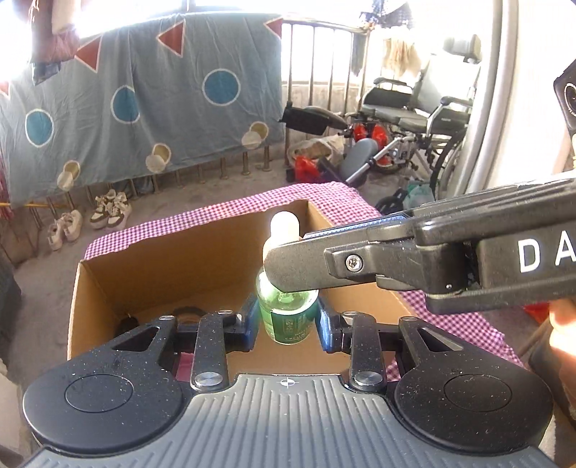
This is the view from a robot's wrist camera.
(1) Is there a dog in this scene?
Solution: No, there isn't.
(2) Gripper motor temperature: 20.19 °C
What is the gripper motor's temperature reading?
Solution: The gripper motor temperature reads 20.19 °C.
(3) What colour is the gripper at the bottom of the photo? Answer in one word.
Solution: Black
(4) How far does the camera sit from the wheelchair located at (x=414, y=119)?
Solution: about 109.8 cm
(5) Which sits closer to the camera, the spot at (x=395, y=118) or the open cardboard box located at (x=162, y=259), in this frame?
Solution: the open cardboard box located at (x=162, y=259)
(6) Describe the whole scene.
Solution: An open brown box sits on a pink and white checked cloth, with a green and white bottle at the black gripper in front of it. Behind it is a railing partly covered by a grey sheet with coloured circles and triangles. Shoes, a wheelchair and some other belongings are on the floor in the background.
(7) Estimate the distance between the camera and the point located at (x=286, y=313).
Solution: about 11.4 cm
